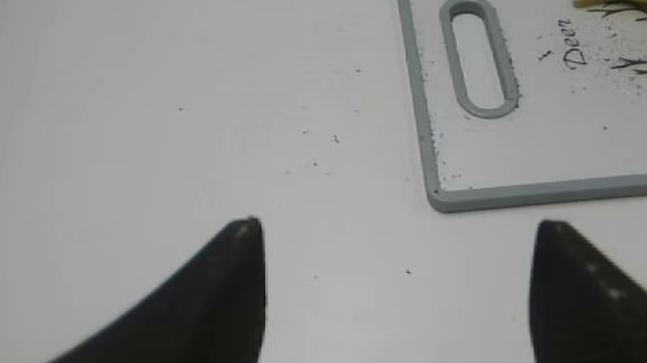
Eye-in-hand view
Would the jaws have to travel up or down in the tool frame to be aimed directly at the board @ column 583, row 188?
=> down
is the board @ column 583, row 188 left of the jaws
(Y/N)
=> N
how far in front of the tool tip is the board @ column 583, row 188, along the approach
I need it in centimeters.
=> 23.4
